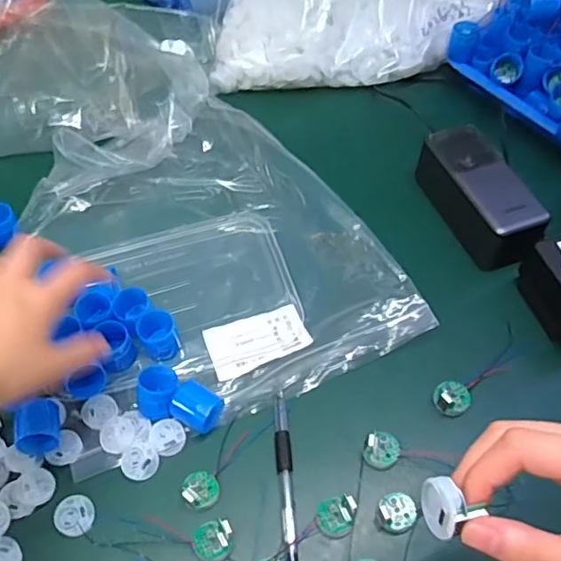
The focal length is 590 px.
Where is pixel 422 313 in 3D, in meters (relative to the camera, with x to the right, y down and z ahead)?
(0.112, 0.027, 0.468)

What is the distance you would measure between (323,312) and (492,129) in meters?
0.257

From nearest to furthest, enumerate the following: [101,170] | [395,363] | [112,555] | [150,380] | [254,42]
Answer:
[112,555] < [150,380] < [395,363] < [101,170] < [254,42]

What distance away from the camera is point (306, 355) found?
462 millimetres

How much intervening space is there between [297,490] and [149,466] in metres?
0.107

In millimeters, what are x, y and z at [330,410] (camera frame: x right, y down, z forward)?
(37, 99, 436)

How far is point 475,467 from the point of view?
0.822ft

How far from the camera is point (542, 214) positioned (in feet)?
1.630

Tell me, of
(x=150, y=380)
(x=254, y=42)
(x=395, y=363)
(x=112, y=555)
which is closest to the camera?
(x=112, y=555)

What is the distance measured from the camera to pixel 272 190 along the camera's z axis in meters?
0.560

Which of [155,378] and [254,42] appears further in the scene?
[254,42]

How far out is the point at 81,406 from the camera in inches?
17.11

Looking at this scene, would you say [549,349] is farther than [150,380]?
Yes

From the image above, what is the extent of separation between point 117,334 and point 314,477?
0.184m

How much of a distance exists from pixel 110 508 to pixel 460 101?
1.713ft

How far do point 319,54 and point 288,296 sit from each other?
294mm

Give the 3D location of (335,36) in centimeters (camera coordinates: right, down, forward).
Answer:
(5.8, -25.8, 65.6)

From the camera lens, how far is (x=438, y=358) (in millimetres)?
469

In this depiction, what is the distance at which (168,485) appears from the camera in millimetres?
404

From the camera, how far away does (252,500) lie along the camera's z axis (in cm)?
39.7

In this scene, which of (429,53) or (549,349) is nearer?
(549,349)

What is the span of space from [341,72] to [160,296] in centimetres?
33.4

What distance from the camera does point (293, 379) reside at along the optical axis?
0.449m
